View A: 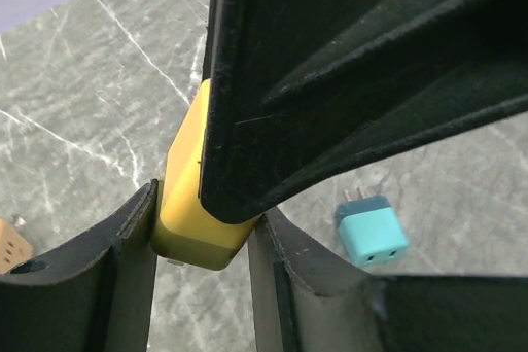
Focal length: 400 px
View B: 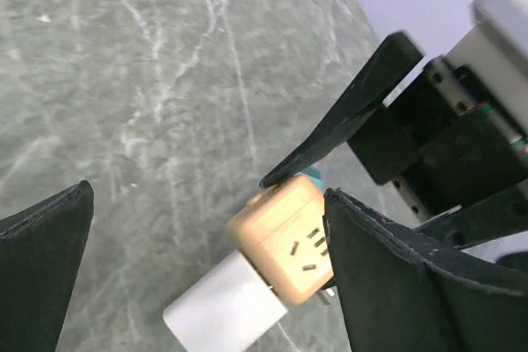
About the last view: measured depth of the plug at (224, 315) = 0.228 meters
